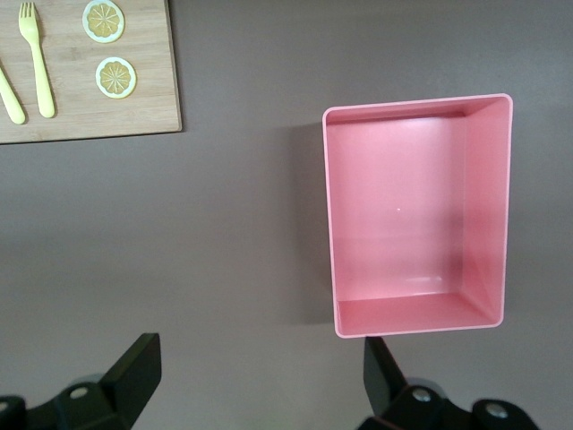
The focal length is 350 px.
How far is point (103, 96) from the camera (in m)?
0.52
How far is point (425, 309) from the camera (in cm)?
54.9
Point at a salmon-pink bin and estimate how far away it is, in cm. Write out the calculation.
Location: (418, 169)
Edges: (329, 221), (508, 210)
Span in pixels = sqrt((508 - 329)^2 + (221 - 210)^2) = 179 px
Real span ≈ 25.2 cm
Depth = focal length * real span / span in pixels = 350 * 25.2 / 179 = 49.3 cm
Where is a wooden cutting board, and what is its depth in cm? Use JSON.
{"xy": [86, 114], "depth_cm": 52.8}
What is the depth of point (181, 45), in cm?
51.5
